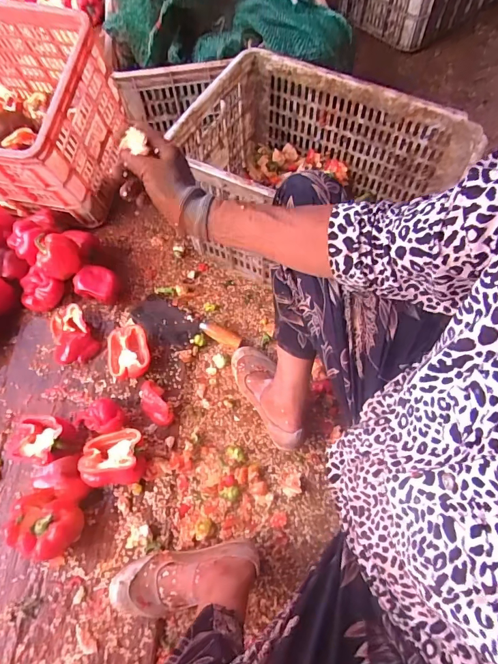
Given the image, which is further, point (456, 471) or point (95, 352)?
point (95, 352)

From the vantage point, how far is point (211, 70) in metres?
0.905

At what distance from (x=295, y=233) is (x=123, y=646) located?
0.687 metres

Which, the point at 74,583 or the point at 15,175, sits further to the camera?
the point at 15,175

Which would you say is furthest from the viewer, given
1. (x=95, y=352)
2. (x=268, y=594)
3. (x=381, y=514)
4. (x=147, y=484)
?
(x=95, y=352)

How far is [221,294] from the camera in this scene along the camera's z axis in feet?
3.158

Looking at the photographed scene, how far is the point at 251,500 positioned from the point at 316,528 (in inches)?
4.98

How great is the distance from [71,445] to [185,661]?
451 millimetres

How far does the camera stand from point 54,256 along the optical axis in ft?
2.892

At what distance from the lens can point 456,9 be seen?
1357 mm

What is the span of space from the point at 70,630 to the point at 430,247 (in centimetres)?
77.5

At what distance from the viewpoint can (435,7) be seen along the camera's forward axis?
4.272 feet

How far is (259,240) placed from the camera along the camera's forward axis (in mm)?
471

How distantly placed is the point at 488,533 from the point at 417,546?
92mm

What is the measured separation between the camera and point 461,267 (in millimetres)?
336

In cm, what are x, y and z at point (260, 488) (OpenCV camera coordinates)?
(2.2, 29.1, 73.1)

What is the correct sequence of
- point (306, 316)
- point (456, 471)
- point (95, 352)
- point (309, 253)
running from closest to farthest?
point (456, 471) < point (309, 253) < point (306, 316) < point (95, 352)

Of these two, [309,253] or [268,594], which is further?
[268,594]

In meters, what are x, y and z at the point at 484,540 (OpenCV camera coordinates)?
(0.140, 0.124, 0.231)

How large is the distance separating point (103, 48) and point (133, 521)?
1.009m

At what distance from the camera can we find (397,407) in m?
0.404

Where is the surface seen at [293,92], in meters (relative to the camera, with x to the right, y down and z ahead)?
(0.097, -0.525, 0.893)

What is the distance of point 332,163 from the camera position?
3.139 feet
